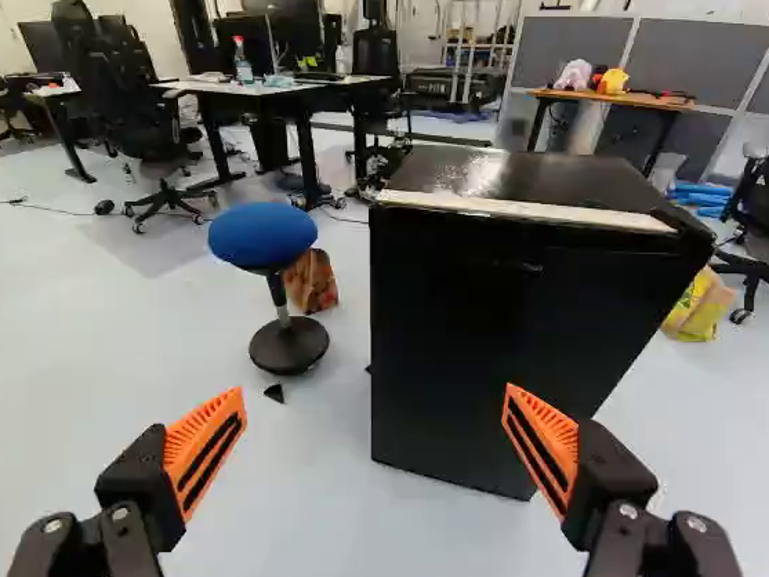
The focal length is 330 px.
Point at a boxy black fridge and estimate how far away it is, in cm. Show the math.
Location: (511, 337)
Endpoints: (368, 214), (611, 393)
Size in the image = sqrt((611 - 368)**2 + (393 - 214)**2) = 302 px
Actual size ~ 53.8 cm
Depth = focal length * actual size / size in the image = 330 * 53.8 / 302 = 58.8 cm
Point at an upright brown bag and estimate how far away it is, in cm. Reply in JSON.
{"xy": [316, 283], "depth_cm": 144.9}
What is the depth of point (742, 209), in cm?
152.8
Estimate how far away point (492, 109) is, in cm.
535.6
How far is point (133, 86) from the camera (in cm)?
158.1
